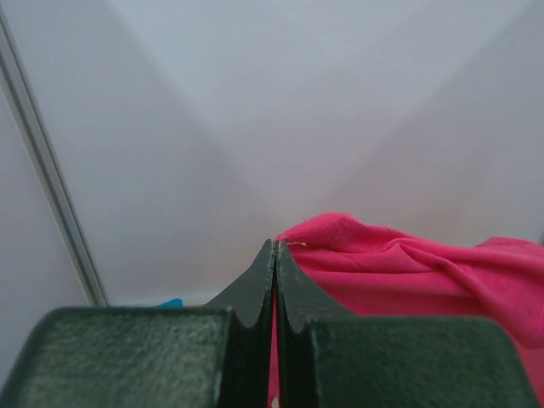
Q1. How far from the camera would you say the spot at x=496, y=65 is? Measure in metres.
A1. Depth: 0.656 metres.

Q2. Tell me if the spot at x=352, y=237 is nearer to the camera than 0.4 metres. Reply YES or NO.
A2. YES

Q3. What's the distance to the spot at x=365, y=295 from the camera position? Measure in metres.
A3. The spot at x=365, y=295 sits about 0.183 metres away.

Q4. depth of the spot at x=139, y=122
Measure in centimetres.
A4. Approximately 61.6 centimetres.

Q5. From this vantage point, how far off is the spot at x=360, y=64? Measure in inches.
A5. 24.4 inches from the camera.

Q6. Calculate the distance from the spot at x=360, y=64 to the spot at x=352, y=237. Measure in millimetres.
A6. Best guess: 539 millimetres.

